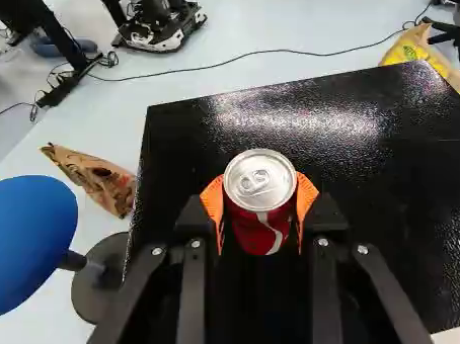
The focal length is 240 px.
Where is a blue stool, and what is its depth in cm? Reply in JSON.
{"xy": [3, 239], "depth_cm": 47.4}
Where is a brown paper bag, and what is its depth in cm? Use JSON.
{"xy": [104, 181], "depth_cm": 91.4}
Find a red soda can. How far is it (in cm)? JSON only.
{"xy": [260, 178], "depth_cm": 18.8}
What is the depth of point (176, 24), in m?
1.886
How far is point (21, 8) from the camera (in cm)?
227.7
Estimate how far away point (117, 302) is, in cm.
9.8
